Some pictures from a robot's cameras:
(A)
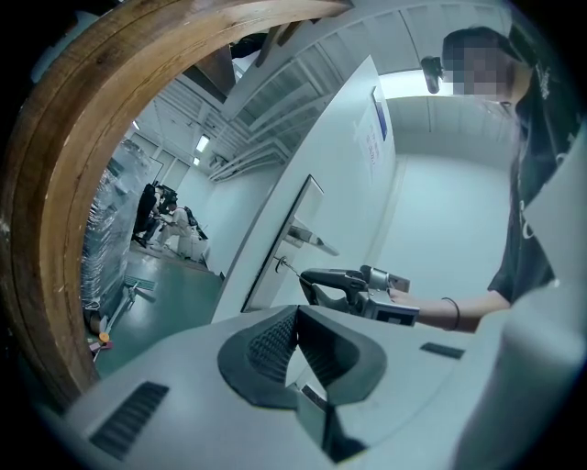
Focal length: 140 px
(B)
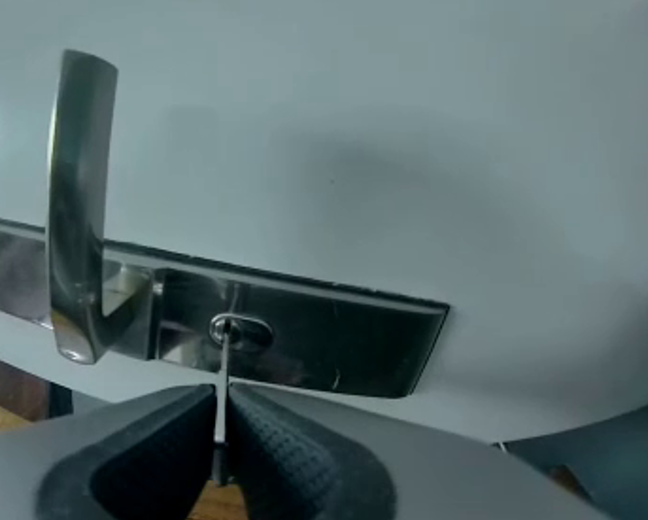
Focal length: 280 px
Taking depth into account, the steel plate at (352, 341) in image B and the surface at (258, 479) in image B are 0.11 m apart.
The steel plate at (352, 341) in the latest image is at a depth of 0.19 m.
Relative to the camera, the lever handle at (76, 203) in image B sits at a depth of 0.07 m.
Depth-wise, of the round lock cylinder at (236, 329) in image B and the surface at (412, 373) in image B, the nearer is the round lock cylinder at (236, 329) in image B.
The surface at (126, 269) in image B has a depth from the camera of 0.14 m.
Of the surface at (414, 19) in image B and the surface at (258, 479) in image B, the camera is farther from the surface at (414, 19) in image B.
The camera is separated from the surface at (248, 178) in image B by 0.15 m.
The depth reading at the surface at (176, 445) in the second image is 0.07 m.
